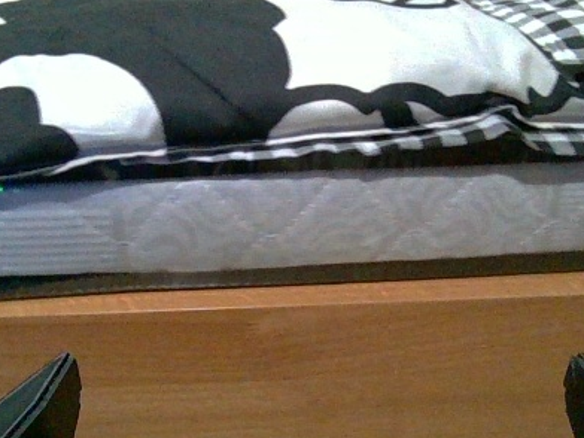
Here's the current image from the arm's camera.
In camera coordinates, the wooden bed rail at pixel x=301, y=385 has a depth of 12.8 inches.
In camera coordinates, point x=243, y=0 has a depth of 13.3 inches.
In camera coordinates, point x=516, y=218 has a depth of 12.8 inches.
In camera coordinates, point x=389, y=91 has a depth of 11.2 inches.
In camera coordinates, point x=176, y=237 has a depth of 11.7 inches.
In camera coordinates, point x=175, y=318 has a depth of 11.5 inches.
